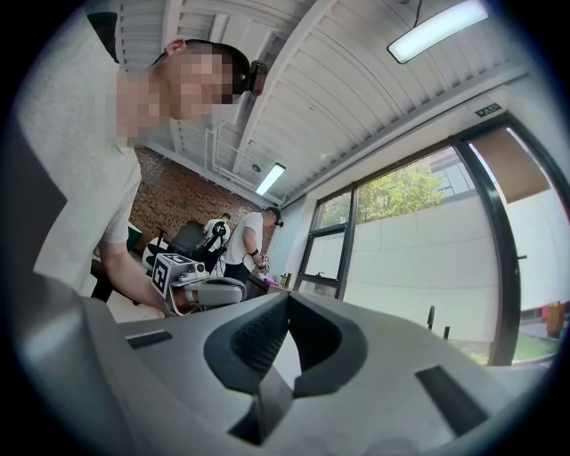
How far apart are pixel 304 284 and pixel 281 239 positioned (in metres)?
1.130

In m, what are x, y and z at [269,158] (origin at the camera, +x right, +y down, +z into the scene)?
(-0.349, -1.403, 2.583)

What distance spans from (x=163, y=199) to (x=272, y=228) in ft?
9.761

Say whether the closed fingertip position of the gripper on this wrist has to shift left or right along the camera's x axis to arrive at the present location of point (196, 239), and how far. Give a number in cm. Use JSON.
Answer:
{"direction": "left", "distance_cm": 153.1}

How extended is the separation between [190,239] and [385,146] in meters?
3.269

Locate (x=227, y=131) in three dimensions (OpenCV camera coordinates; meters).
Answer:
(-1.132, -1.826, 2.151)

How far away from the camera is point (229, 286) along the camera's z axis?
19.4 centimetres

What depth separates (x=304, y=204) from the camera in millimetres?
2783

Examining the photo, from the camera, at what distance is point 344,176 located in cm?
209.0

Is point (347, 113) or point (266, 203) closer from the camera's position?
point (347, 113)

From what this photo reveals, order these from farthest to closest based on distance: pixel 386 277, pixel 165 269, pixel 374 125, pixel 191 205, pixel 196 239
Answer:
pixel 191 205
pixel 196 239
pixel 374 125
pixel 386 277
pixel 165 269

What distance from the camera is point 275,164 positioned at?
213.7 centimetres

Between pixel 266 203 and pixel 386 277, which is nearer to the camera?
pixel 386 277

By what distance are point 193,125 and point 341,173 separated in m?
3.049

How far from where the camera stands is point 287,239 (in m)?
2.744

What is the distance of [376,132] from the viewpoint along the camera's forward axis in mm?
1443

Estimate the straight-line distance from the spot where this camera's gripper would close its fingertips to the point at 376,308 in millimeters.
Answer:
1530

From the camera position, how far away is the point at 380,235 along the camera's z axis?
4.591ft

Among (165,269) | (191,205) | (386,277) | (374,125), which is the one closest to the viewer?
(165,269)

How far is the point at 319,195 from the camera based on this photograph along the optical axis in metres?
2.765

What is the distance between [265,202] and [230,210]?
100.2 centimetres

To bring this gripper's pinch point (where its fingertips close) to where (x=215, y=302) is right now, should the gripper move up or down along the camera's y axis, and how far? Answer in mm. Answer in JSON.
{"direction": "down", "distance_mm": 63}

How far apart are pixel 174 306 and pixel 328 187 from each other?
2.657m

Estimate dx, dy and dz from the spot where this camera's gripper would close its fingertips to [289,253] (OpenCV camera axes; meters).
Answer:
(0.071, 0.439, 2.273)

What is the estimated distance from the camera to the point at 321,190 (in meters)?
2.597

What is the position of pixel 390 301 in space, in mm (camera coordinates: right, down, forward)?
(991, 719, 987)

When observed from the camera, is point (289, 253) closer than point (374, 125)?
No
